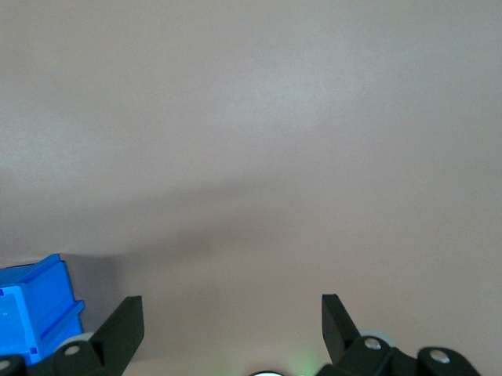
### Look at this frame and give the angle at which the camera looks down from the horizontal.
80 degrees

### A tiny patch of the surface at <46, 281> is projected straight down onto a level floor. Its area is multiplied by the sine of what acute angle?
6 degrees

